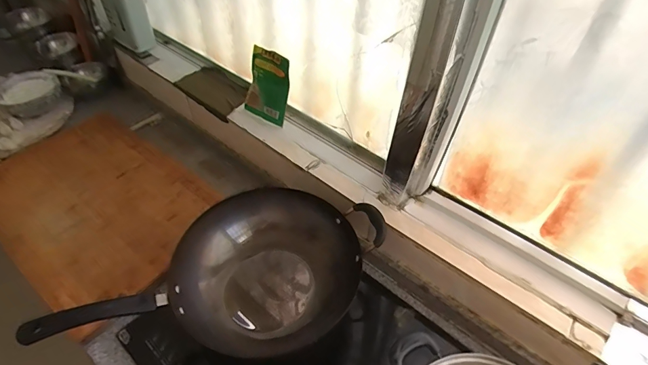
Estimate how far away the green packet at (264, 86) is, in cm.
88.1
